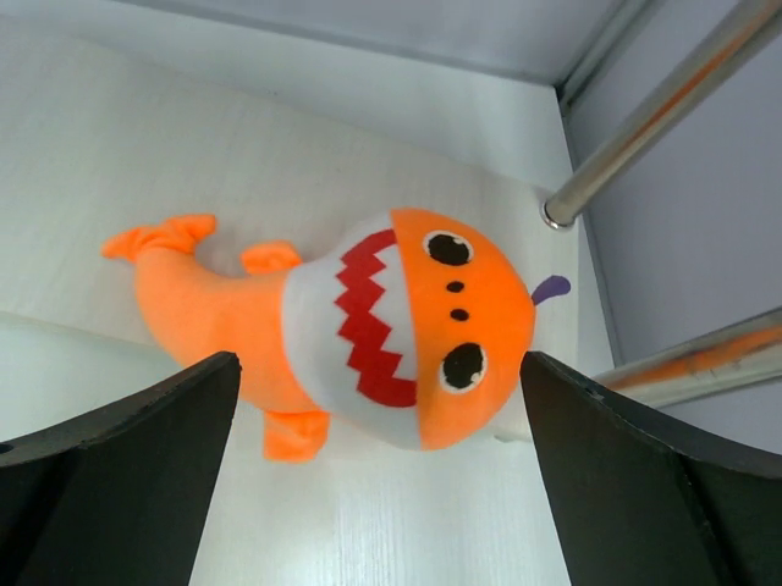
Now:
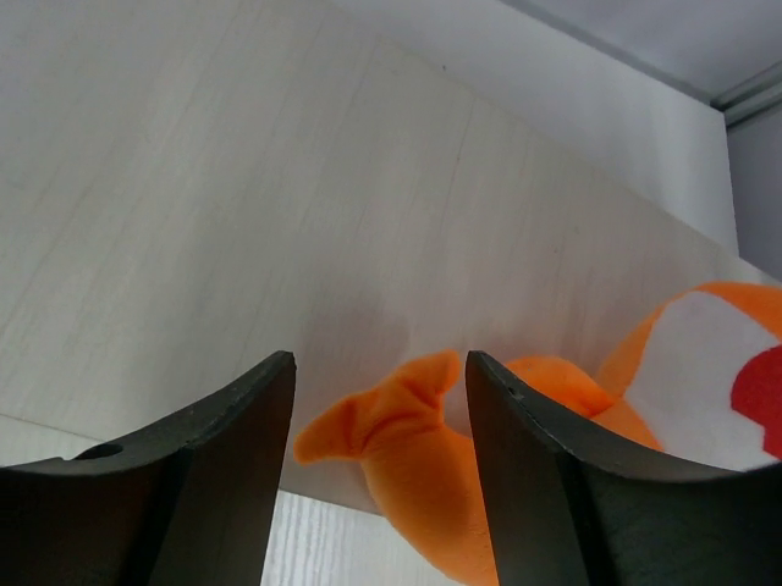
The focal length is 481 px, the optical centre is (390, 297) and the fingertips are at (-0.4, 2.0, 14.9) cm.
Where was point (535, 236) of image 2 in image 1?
[300, 175]
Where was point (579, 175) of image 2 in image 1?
[344, 135]
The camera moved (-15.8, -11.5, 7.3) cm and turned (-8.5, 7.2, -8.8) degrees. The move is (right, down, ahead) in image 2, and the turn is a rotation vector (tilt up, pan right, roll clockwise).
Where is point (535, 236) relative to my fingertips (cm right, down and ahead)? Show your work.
In image 1: (300, 175)
Lens distortion: small
With the camera's turn undone = (300, 175) rotated by (8.5, -7.2, 8.8) degrees = (257, 72)
Parallax in x = 257 - 535 = -278 px
Pixels from centre = 257 - 390 = -133 px
Depth = (focal length * move right - pixels from centre * move ahead) / parallax = (481 * (-15.8) - (-133) * 7.3) / (-278) = (-7599.8 - (-970.9)) / (-278) = -6628.9 / (-278) = 23.8 cm
Right of the camera = (x - centre x) * depth / focal length = (535 - 390) * 23.8 / 481 = 7.2 cm
Down from the camera = (y - centre y) * depth / focal length = (236 - 297) * 23.8 / 481 = -3.0 cm
From the fingertips = (right, down, depth) - fingertips = (7.2, -3.0, 23.8) - (-0.4, 2.0, 14.9) = (7.6, -5.0, 8.9) cm
Is that point where the fingertips would close? no
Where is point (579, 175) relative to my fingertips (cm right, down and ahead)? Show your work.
In image 1: (344, 135)
Lens distortion: small
With the camera's turn undone = (344, 135) rotated by (8.5, -7.2, 8.8) degrees = (310, 37)
Parallax in x = 310 - 579 = -269 px
Pixels from centre = 310 - 390 = -80 px
Depth = (focal length * move right - pixels from centre * move ahead) / parallax = (481 * (-15.8) - (-80) * 7.3) / (-269) = (-7599.8 - (-584)) / (-269) = -7015.8 / (-269) = 26.1 cm
Right of the camera = (x - centre x) * depth / focal length = (579 - 390) * 26.1 / 481 = 10.3 cm
Down from the camera = (y - centre y) * depth / focal length = (175 - 297) * 26.1 / 481 = -6.6 cm
From the fingertips = (right, down, depth) - fingertips = (10.3, -6.6, 26.1) - (-0.4, 2.0, 14.9) = (10.7, -8.6, 11.2) cm
Is that point where the fingertips would close? no
